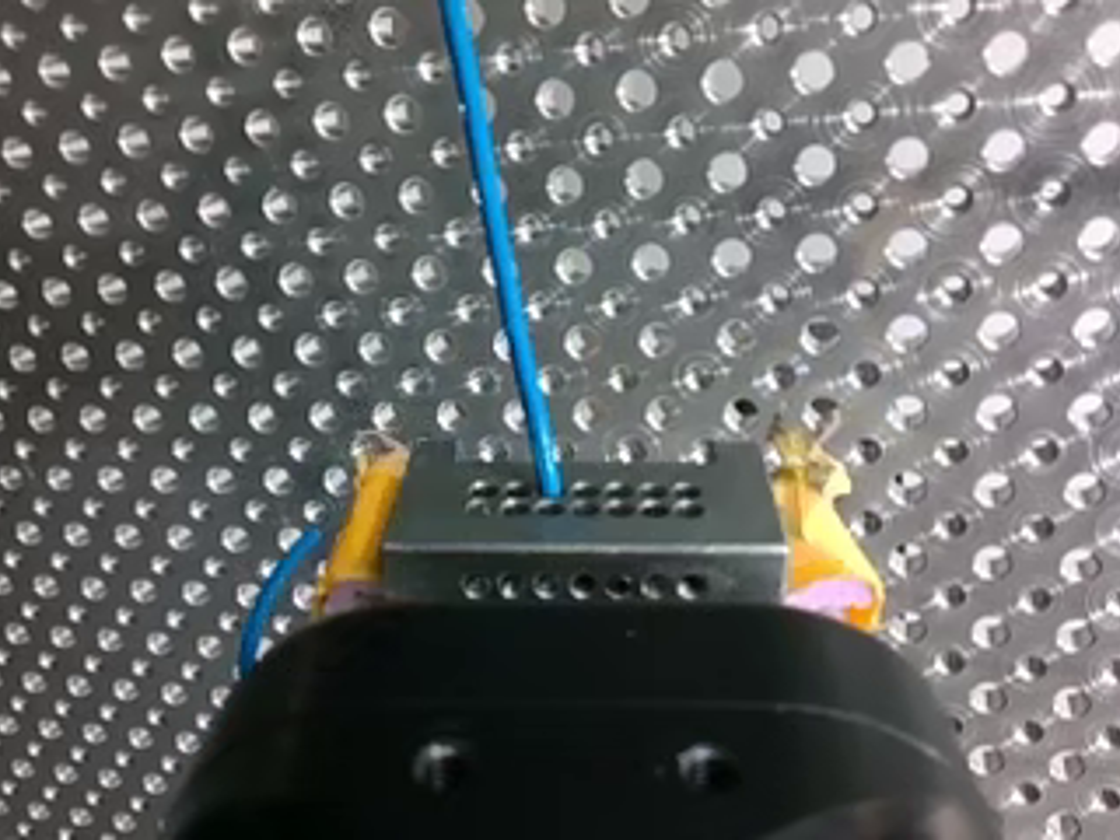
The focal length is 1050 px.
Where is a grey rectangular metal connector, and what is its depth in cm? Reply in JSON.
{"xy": [659, 533], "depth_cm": 10.7}
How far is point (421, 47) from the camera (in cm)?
27.8
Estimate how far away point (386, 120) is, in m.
0.287
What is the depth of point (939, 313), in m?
0.266
